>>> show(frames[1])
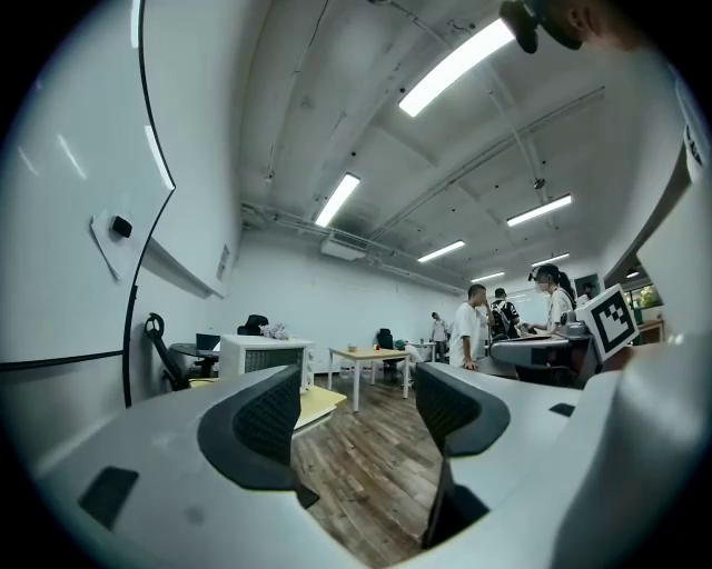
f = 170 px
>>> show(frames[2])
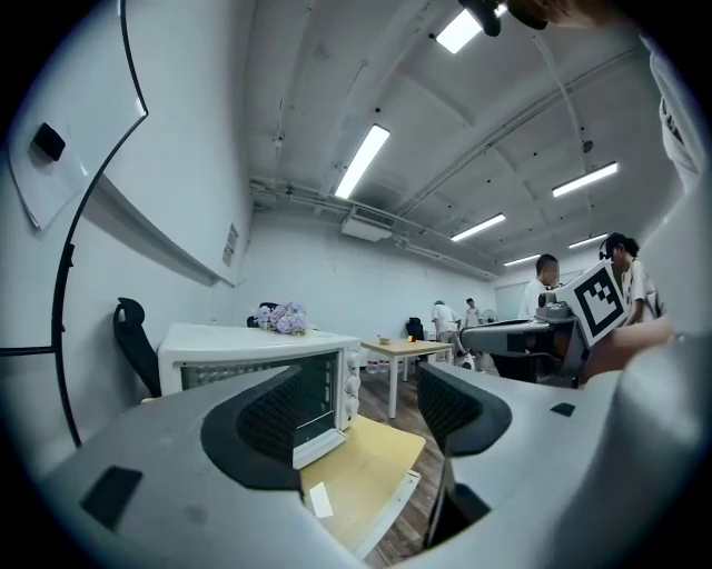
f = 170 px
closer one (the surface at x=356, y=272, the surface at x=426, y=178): the surface at x=426, y=178
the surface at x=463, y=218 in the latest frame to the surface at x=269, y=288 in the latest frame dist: 15.1 feet
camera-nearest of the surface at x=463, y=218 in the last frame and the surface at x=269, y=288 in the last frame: the surface at x=269, y=288 in the last frame
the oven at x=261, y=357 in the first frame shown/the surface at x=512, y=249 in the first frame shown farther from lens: the surface at x=512, y=249 in the first frame shown
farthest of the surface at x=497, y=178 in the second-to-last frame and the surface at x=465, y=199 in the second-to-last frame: the surface at x=465, y=199 in the second-to-last frame
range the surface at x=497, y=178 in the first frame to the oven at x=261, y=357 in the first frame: 13.2 feet
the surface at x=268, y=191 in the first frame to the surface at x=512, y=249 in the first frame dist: 22.5 feet
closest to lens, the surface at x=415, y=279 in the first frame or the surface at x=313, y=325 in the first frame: the surface at x=313, y=325 in the first frame
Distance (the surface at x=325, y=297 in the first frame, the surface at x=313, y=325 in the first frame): 2.2 feet
